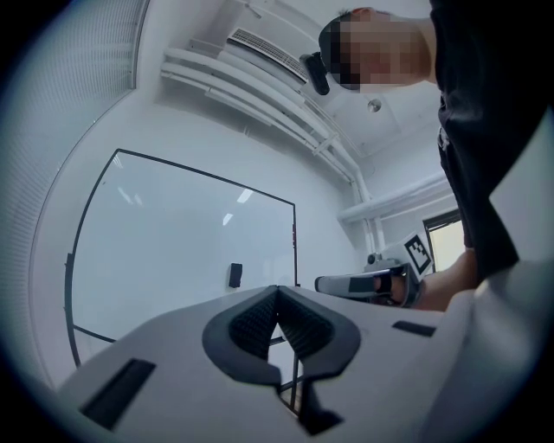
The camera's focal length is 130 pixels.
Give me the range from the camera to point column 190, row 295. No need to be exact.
Somewhere near 47 cm.
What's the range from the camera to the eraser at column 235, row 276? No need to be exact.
57 cm.
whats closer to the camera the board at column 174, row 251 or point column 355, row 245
It's the board at column 174, row 251.
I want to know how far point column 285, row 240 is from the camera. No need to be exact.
Point column 285, row 240 sits about 86 cm away.
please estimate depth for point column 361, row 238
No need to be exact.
The camera is 202 cm from point column 361, row 238.
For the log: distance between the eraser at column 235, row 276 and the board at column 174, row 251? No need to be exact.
I'd say 30 cm.
